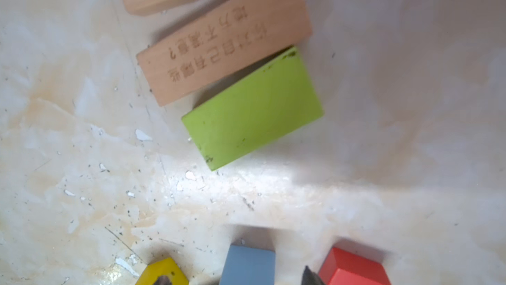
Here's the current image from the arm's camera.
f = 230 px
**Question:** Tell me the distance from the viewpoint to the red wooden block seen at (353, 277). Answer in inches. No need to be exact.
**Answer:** 5 inches or so.

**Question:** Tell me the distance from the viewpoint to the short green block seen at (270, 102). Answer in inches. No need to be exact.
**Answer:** 4 inches or so.

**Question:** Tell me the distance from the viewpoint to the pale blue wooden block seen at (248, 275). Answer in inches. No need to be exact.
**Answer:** 5 inches or so.

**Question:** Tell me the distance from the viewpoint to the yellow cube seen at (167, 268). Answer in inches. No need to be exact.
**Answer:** 6 inches or so.

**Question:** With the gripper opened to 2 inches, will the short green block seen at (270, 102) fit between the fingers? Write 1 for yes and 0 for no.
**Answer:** 1

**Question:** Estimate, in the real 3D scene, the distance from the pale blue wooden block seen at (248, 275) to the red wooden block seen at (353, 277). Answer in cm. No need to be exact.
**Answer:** Just about 6 centimeters.

